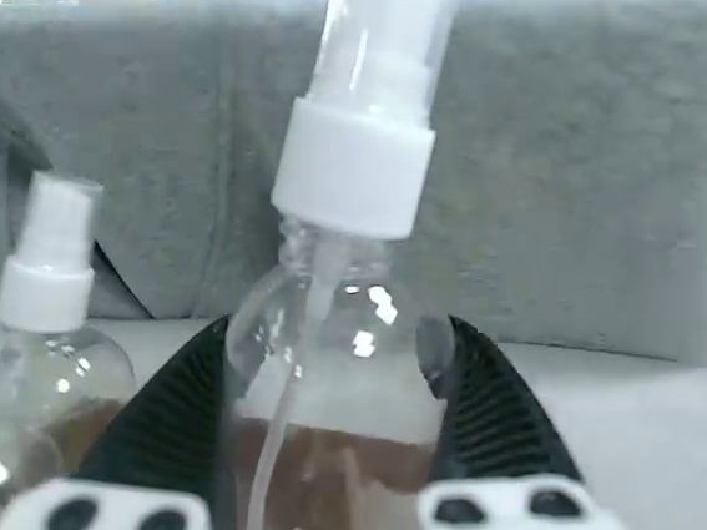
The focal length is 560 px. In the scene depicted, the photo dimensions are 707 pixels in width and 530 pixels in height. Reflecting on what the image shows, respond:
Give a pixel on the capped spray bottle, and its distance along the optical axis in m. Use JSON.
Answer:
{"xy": [328, 309], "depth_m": 0.106}

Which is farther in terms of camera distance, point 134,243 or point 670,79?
point 134,243

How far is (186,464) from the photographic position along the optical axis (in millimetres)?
90

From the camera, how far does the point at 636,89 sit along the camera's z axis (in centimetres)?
24.8

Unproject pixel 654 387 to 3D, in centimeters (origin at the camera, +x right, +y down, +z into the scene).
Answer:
(17.0, 6.9, 32.3)

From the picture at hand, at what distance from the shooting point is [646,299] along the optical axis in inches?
11.68

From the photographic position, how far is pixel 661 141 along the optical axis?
261 millimetres

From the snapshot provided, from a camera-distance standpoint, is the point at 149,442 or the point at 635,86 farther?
the point at 635,86

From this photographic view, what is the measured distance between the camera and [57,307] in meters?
0.159

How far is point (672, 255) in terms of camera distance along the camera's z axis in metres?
0.283

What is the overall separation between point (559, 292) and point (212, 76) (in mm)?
208

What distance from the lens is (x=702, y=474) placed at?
10.57 inches

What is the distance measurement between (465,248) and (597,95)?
9.3 cm

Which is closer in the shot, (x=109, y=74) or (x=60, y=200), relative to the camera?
(x=60, y=200)

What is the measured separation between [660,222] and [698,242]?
23mm

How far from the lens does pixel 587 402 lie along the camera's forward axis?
0.315 m

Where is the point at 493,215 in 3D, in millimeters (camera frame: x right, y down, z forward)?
(70, -25, 283)

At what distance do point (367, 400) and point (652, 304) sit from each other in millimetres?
247
